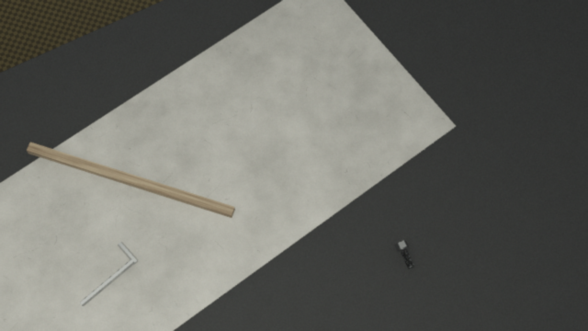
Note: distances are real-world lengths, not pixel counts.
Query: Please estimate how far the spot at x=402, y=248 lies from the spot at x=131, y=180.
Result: 31.1 cm
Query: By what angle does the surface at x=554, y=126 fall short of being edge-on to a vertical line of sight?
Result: 90 deg
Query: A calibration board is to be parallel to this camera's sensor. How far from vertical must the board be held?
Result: 68 deg
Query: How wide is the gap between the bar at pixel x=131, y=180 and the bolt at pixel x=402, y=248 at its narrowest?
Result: 18.1 cm
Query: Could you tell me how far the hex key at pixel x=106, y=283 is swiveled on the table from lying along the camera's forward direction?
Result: 46 deg
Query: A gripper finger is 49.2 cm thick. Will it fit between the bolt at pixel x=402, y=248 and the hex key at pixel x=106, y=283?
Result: no
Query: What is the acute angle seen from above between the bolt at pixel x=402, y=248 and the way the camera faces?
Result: 23 deg
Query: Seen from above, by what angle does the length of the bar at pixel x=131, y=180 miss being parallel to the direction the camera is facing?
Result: 73 deg
